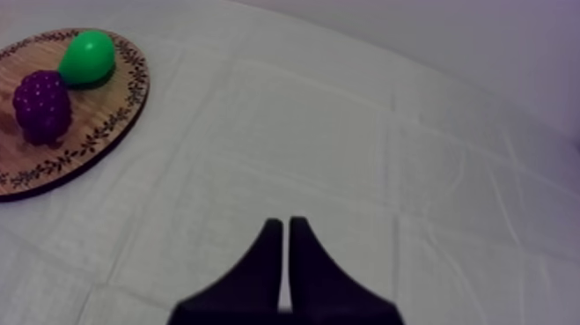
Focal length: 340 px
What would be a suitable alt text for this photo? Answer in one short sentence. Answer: A dark gripper points over a pale cloth, with green and purple objects on a round wooden board.
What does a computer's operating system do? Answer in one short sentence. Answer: It manages the computer's hardware and lets other programs run.
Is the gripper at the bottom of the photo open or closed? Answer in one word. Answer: Closed
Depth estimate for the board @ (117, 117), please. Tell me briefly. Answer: Its depth is about 0.334 m.
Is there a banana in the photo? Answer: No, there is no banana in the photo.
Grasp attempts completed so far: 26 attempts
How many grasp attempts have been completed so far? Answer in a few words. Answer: 26 attempts
